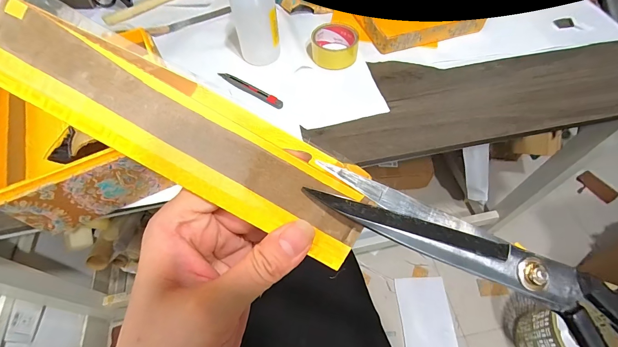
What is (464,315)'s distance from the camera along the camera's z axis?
1.00m

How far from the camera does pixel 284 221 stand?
0.513 ft

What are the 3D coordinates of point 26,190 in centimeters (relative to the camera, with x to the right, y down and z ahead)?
(-32.4, 1.9, 35.2)

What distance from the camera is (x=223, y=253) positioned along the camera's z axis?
175mm

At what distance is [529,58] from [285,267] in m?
0.68

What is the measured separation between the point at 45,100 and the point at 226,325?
0.456 ft

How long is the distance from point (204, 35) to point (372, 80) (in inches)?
14.89

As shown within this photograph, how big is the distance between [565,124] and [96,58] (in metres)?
0.63

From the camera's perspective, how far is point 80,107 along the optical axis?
151mm

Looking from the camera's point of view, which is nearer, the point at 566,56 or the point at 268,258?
the point at 268,258

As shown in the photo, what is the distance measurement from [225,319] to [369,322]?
14.89 inches

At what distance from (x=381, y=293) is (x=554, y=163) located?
633 millimetres

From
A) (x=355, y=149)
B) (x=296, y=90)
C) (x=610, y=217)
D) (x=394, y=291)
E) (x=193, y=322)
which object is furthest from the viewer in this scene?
(x=610, y=217)

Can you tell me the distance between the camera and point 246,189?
15.5 cm

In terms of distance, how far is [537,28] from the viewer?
64.8 cm

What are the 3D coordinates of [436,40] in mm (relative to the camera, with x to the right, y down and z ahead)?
(262, -272, 630)

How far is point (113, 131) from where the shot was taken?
153 mm

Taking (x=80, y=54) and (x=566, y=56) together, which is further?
(x=566, y=56)

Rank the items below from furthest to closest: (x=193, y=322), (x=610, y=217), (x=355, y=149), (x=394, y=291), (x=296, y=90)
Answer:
(x=610, y=217)
(x=394, y=291)
(x=296, y=90)
(x=355, y=149)
(x=193, y=322)

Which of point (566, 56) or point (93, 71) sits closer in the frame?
point (93, 71)

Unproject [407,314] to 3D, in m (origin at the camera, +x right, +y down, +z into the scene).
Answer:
(0.321, 0.459, 1.001)

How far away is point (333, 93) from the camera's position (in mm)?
561

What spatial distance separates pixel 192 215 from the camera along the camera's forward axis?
157 mm
